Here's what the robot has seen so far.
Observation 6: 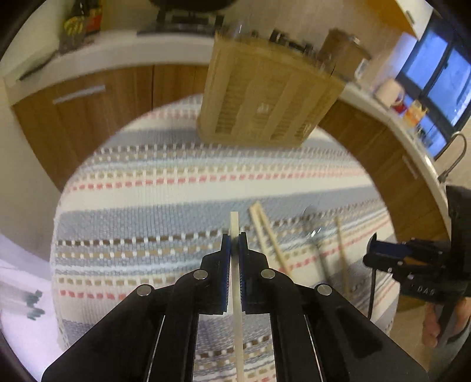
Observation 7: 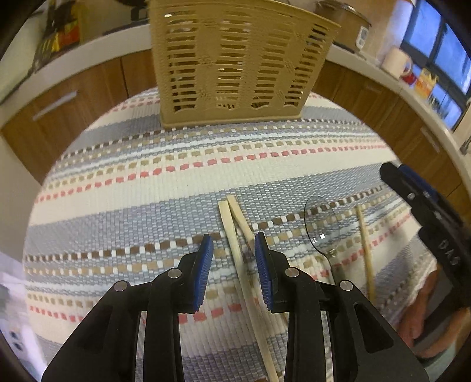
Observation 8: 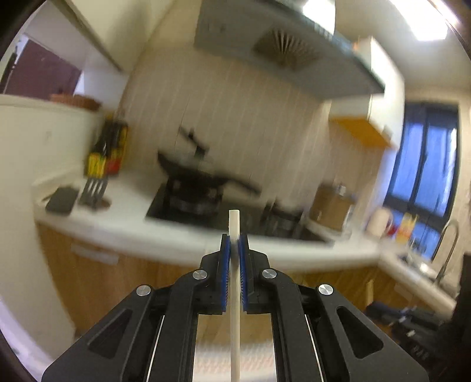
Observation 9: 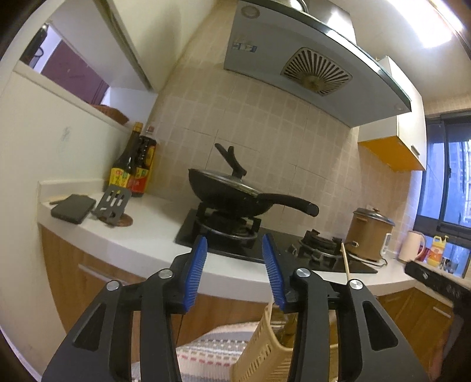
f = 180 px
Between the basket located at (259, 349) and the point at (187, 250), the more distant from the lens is the point at (187, 250).
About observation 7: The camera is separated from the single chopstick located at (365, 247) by 0.141 m.
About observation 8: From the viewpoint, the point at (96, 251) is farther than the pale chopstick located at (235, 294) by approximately 0.220 m.
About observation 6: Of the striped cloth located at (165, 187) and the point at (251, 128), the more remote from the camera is the point at (251, 128).
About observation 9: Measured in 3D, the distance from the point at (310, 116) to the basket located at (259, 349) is 1.075 m.
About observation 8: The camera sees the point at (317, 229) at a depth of 0.851 m.
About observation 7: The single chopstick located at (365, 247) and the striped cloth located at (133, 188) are 0.229 m apart.
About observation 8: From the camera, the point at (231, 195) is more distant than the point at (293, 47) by 0.396 m.
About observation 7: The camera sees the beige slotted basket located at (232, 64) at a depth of 0.135 m.
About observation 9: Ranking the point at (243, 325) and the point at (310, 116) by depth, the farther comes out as the point at (310, 116).
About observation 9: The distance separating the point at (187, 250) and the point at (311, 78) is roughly 0.862 m.
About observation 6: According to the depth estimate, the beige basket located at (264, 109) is 0.212 m from the camera.
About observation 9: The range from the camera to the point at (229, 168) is 0.871 m.
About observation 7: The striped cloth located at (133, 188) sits 0.144 m from the camera.
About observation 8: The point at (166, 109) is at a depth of 0.793 m.
